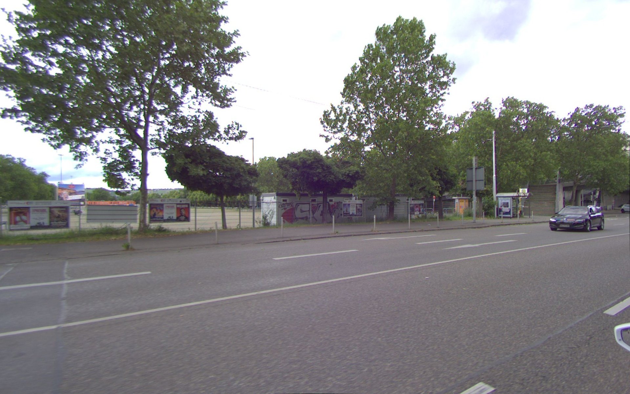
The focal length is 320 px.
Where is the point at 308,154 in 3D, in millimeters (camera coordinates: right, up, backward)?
(-516, 2564, -19016)

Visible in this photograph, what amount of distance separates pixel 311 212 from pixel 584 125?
54399 millimetres

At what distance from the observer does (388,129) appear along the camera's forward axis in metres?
21.9

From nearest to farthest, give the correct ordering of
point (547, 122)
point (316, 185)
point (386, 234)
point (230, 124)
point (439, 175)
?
point (386, 234) < point (230, 124) < point (316, 185) < point (439, 175) < point (547, 122)

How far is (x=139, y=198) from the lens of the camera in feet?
49.3

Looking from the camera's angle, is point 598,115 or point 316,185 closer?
point 316,185

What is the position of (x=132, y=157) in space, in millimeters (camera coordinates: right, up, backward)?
(-8259, 1783, -14450)

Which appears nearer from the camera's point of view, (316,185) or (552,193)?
(316,185)

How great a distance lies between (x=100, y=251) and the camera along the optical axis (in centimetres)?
1016

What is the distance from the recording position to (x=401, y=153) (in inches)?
826

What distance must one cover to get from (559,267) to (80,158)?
1924 cm

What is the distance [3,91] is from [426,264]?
15.0 meters

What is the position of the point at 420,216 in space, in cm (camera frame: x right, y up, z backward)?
(874, -142, -2750)

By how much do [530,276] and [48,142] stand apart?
1673 cm

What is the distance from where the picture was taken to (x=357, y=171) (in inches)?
801

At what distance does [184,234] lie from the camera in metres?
14.6

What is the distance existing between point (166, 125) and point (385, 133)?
13740 mm

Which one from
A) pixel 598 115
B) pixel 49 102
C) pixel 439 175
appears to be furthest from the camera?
pixel 598 115

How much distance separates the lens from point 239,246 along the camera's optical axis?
11.4 meters

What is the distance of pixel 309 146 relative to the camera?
63.7ft

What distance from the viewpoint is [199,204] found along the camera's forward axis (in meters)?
17.5

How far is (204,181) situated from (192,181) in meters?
0.56

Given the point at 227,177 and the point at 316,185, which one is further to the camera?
the point at 316,185
